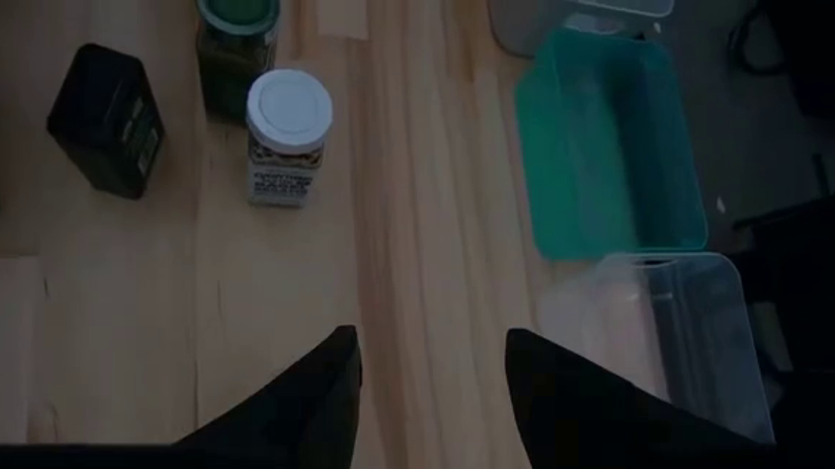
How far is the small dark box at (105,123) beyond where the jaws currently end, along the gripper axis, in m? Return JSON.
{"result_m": 0.158}
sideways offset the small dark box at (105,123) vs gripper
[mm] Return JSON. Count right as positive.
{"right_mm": -160}
